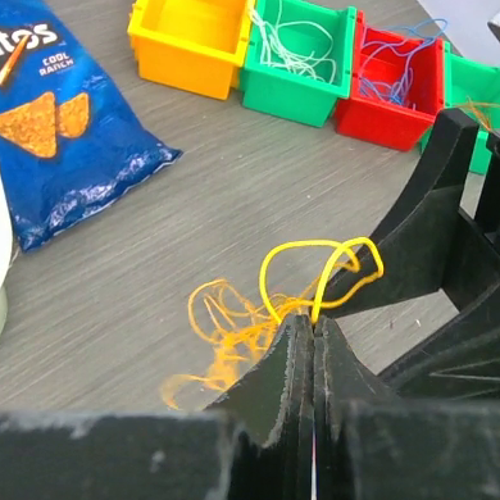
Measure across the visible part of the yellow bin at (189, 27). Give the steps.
Physical size ~ 12.2 cm
Edge pixels: (132, 11), (249, 38)
Size in pixels = sqrt((249 - 132)**2 + (38 - 11)**2) = 120 px
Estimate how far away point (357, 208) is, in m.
0.609
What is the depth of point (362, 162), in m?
0.636
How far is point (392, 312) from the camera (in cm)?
57.3
